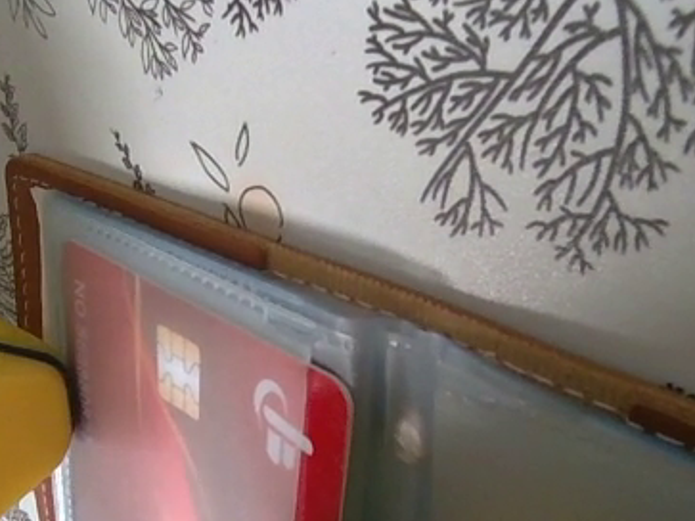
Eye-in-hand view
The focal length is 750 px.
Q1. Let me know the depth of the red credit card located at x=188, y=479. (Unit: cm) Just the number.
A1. 9.8

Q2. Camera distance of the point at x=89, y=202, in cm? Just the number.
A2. 10.9

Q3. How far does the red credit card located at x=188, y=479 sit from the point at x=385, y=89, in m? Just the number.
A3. 0.057

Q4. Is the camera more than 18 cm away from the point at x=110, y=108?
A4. no

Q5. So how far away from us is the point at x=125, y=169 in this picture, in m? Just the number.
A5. 0.104

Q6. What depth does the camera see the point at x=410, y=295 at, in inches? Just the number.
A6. 3.0

